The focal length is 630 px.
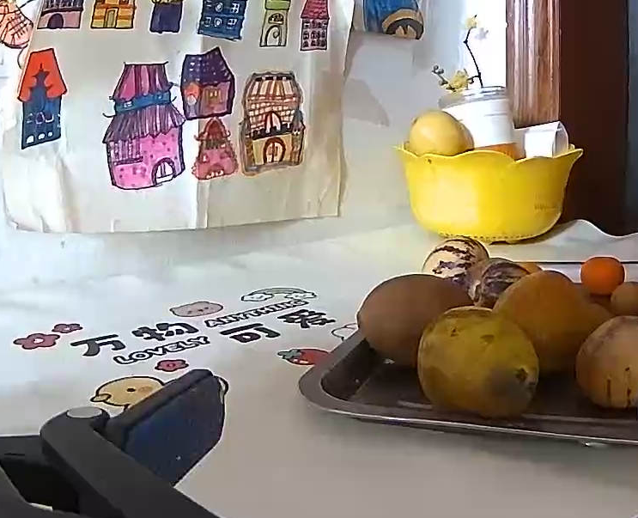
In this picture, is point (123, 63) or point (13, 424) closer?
point (13, 424)

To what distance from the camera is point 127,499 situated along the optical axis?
7.0 centimetres

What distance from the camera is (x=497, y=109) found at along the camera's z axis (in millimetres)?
646

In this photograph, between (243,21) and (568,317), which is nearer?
(568,317)

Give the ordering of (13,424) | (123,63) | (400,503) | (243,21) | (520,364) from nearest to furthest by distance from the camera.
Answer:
(400,503)
(520,364)
(13,424)
(123,63)
(243,21)

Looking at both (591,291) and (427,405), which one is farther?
(591,291)

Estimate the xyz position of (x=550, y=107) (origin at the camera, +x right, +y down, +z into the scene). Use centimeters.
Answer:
(28.2, -18.6, 73.7)

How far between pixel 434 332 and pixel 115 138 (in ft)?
1.236

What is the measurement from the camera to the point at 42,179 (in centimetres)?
50.1

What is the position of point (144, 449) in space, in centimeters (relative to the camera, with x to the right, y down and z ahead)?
(-2.9, 3.1, 9.9)

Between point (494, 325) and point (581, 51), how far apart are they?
25.01 inches

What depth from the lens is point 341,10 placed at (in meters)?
0.668

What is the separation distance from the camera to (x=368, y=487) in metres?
0.235

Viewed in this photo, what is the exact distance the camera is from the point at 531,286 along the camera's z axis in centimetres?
32.3

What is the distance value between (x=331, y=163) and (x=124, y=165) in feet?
0.790

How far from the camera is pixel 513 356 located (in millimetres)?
250

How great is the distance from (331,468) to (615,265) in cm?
29.9

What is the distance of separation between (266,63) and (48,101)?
0.229 metres

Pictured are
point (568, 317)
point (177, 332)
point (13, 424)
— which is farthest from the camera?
point (177, 332)

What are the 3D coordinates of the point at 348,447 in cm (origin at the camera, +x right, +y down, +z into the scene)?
(1.1, 8.1, 26.9)

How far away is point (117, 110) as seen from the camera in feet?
1.764

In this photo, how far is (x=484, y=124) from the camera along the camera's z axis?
25.48 inches

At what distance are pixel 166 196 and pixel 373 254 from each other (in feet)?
0.691
